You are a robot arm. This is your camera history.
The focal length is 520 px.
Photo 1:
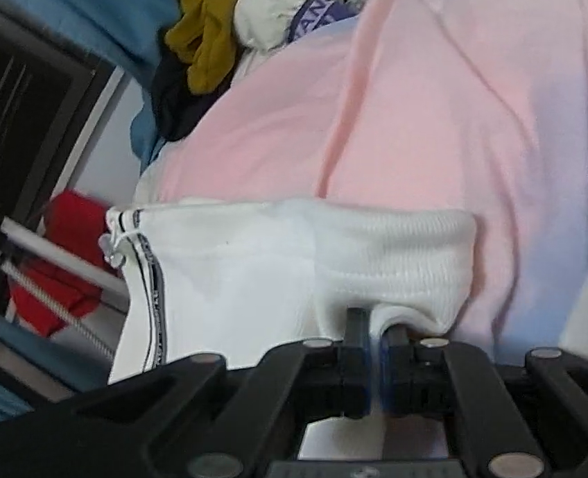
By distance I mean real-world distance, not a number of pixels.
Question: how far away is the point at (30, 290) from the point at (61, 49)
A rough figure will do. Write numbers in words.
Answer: seventy-five centimetres

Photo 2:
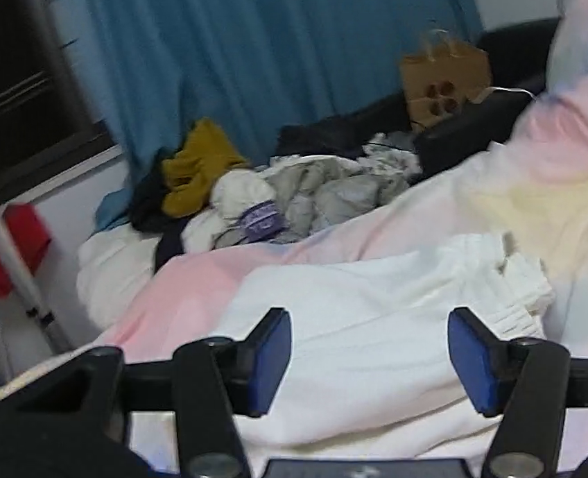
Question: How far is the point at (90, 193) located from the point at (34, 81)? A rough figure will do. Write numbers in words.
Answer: fifty-one centimetres

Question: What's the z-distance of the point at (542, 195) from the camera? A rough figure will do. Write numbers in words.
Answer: sixty centimetres

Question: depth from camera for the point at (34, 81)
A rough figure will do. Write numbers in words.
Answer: one hundred seventy-four centimetres

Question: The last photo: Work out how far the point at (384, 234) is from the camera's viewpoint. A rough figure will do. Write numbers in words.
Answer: sixty-eight centimetres

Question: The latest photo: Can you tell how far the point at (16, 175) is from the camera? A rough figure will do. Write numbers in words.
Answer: one hundred seventy-three centimetres

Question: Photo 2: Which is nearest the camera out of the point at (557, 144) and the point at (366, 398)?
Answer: the point at (366, 398)

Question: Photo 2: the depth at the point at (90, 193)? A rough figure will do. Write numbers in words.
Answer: one hundred seventy-five centimetres

